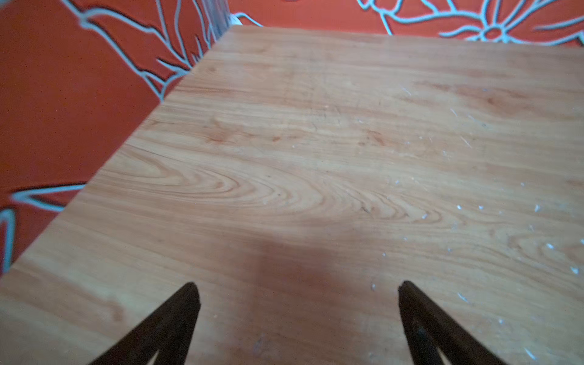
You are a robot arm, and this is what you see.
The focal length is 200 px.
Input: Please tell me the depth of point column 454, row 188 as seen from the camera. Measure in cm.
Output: approximately 19.2 cm
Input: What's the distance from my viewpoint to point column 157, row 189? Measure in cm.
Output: approximately 20.7 cm
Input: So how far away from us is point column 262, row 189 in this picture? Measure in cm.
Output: approximately 20.1 cm
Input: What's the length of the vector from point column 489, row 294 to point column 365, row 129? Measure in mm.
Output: approximately 170 mm
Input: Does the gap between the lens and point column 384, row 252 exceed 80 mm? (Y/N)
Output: Y
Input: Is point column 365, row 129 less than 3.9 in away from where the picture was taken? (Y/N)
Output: N
